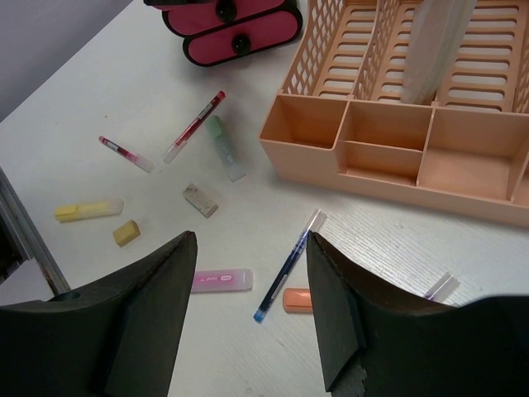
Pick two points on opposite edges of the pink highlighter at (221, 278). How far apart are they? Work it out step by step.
True size ≈ 2.5 cm
Endpoints: (221, 270), (222, 292)
Size in the image = √((222 − 221)² + (292 − 270)²) = 22 px
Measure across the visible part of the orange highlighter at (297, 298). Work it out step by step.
True size ≈ 2.6 cm
Endpoints: (297, 288), (297, 313)
Size in the image = 313 − 288 = 25 px
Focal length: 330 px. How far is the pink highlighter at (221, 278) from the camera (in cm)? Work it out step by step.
Distance from the camera = focal length × true size ÷ size in the image = 330 × 2.5 ÷ 22 = 37.5 cm
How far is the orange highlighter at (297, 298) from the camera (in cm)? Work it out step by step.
Distance from the camera = focal length × true size ÷ size in the image = 330 × 2.6 ÷ 25 = 34.3 cm
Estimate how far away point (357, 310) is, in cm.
7.2
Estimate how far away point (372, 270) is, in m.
0.338
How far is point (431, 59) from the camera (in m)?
0.291
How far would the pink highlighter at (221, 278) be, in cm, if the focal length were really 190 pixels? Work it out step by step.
Distance from the camera = focal length × true size ÷ size in the image = 190 × 2.5 ÷ 22 = 21.6 cm
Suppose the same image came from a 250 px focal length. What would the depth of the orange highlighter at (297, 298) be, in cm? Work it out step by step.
Distance from the camera = focal length × true size ÷ size in the image = 250 × 2.6 ÷ 25 = 26.0 cm
